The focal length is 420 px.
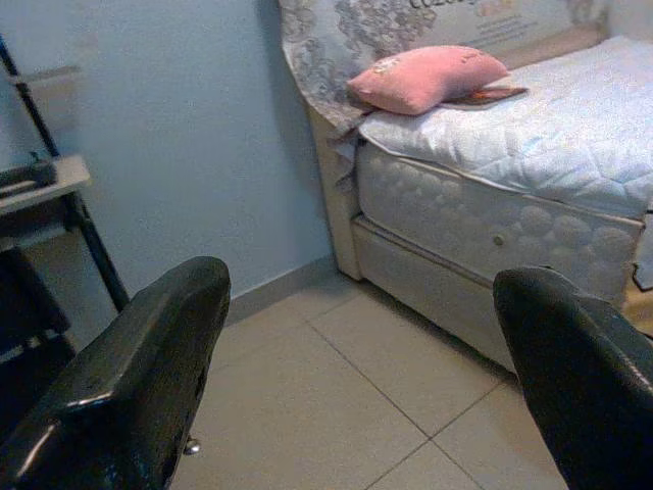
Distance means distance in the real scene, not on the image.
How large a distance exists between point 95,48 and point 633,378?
1.144m

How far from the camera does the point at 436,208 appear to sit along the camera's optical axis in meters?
0.975

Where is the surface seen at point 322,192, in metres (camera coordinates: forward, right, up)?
(1.370, -0.022, 0.174)

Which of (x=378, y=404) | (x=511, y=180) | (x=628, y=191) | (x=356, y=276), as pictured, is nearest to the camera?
(x=628, y=191)

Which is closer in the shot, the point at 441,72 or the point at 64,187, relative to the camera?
the point at 64,187

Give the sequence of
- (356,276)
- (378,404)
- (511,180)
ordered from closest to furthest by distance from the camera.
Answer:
1. (511,180)
2. (378,404)
3. (356,276)

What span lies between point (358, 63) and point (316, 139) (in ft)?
0.786

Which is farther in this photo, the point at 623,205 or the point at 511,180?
the point at 511,180

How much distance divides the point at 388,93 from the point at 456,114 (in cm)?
18.1

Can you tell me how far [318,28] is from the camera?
3.566 ft

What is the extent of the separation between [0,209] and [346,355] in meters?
0.855

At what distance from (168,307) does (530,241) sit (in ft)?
2.689

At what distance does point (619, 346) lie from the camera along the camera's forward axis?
0.065 m

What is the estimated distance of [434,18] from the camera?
4.200ft

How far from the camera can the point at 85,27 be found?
911 millimetres

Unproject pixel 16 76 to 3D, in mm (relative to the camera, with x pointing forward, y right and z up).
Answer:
(846, -640, 347)

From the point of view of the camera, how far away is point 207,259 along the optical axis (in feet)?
0.341

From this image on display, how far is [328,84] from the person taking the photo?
1.121 metres

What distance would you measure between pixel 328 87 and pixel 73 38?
1.963 ft

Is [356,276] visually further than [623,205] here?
Yes

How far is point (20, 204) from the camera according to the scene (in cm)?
67.9

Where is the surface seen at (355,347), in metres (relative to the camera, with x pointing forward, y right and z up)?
(1.199, 0.075, -0.295)

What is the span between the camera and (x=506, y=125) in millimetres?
854
